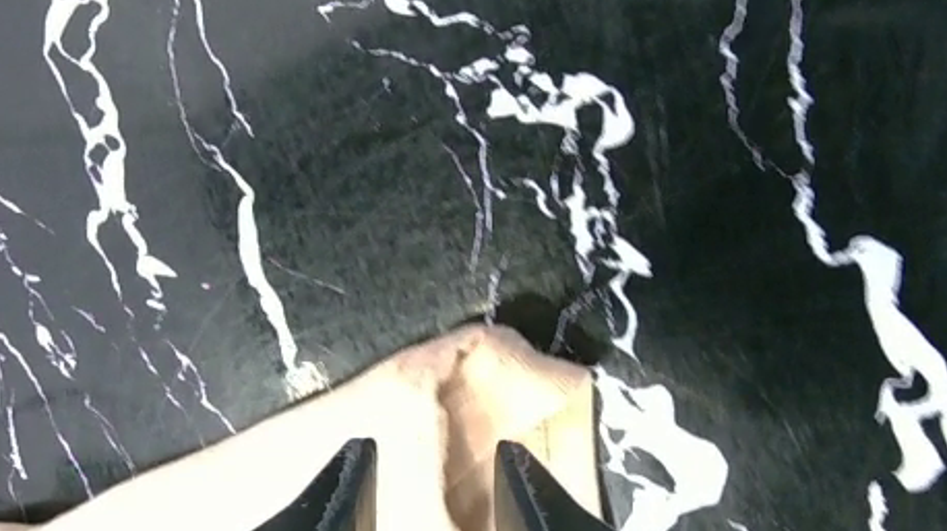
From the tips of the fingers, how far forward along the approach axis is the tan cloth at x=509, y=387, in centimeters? 3.0 cm
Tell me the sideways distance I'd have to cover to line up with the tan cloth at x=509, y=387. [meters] 0.017 m to the right
